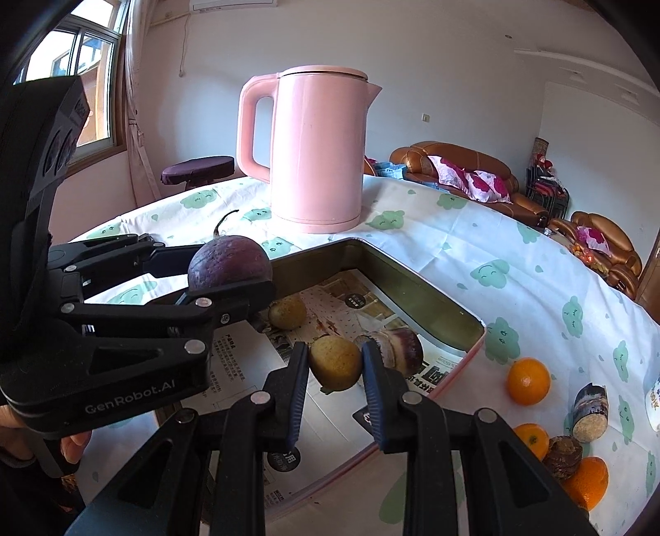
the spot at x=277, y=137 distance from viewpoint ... 29.5 cm
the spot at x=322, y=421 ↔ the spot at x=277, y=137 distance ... 32.9 cm
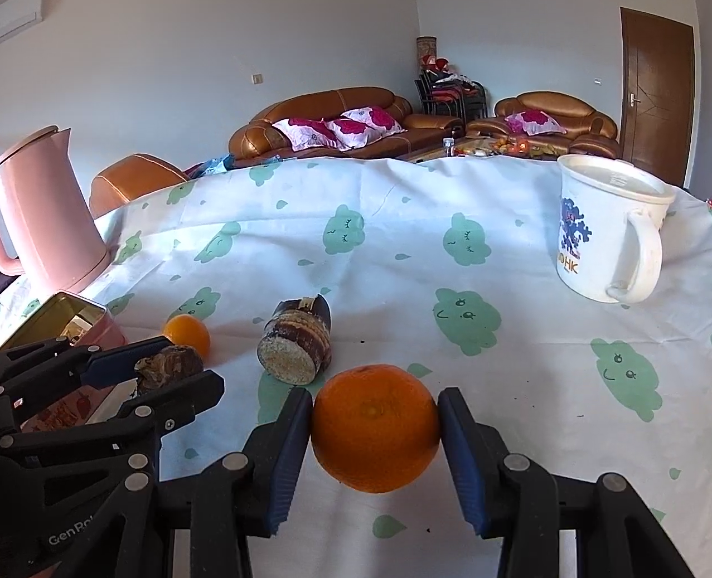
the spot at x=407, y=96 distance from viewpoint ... 376.1 cm
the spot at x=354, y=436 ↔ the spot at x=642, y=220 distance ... 21.2 cm
